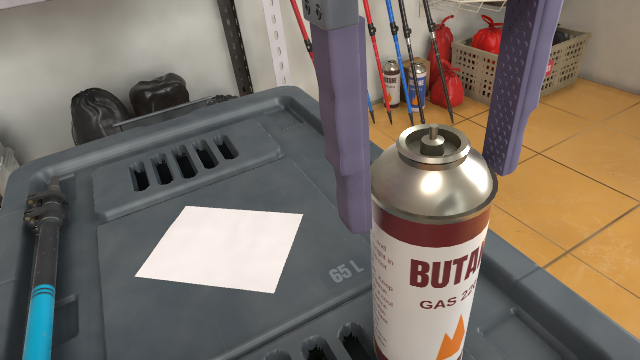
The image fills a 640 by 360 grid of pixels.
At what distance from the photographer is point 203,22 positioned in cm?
116.1

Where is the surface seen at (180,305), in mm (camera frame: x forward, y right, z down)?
(366, -129, 116)

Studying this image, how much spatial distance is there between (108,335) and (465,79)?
1.551 m

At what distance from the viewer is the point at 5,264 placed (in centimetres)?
41.9

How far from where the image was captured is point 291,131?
62.2 centimetres

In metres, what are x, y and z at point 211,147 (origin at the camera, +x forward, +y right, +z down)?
(0.583, -0.160, -0.048)

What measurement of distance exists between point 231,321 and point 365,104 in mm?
265

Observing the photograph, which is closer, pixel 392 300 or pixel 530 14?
pixel 530 14

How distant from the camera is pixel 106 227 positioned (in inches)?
18.45

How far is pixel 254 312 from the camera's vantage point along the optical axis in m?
0.352

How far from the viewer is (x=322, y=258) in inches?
15.54

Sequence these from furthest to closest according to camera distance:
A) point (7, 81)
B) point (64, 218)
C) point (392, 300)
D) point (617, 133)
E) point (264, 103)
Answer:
point (617, 133)
point (7, 81)
point (264, 103)
point (64, 218)
point (392, 300)

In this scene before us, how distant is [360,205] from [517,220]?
3.231ft

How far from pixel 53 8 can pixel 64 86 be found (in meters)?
0.196

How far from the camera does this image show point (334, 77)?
141mm

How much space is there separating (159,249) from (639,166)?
4.346 feet

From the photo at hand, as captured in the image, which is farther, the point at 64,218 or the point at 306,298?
the point at 64,218

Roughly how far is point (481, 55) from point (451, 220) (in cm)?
146.6

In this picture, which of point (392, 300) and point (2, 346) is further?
point (2, 346)

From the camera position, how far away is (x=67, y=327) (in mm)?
373

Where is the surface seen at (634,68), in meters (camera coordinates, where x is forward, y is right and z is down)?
(1.462, 1.165, -0.413)

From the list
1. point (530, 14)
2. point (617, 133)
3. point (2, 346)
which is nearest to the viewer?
point (530, 14)

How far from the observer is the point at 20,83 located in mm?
1014
